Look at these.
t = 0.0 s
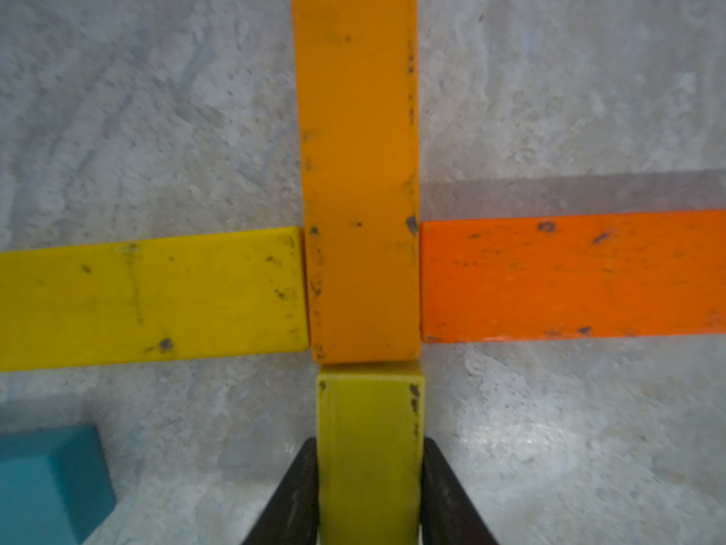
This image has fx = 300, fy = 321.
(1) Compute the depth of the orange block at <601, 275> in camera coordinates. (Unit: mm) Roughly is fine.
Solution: 71 mm
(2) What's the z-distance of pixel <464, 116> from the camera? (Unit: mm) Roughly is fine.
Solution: 82 mm
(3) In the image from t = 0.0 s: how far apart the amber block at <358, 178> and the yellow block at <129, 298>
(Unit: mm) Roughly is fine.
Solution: 63 mm
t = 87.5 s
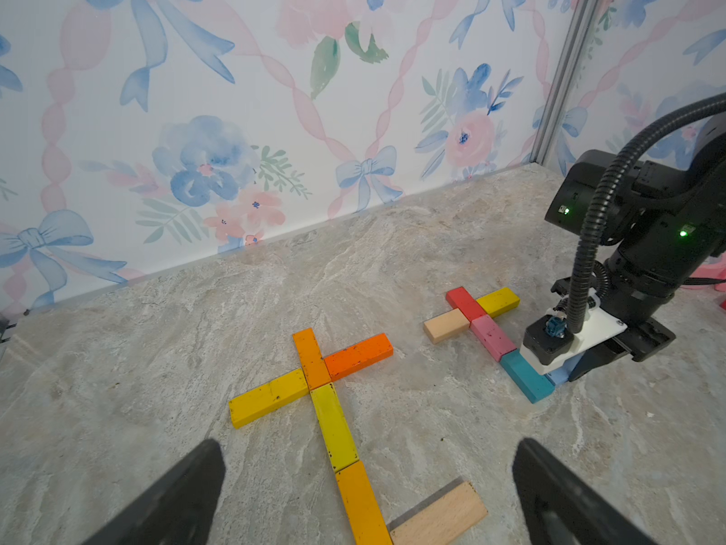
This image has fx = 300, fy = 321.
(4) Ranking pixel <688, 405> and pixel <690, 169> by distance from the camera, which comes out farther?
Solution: pixel <688, 405>
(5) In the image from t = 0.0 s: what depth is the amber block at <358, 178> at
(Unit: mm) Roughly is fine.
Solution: 71 mm
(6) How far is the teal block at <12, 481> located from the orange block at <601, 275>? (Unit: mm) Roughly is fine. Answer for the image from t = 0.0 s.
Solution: 163 mm
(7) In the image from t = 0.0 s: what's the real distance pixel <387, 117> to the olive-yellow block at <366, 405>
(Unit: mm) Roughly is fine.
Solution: 65 mm
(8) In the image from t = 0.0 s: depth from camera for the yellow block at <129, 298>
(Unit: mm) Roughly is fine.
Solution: 77 mm
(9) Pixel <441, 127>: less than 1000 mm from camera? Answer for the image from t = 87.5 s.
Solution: yes
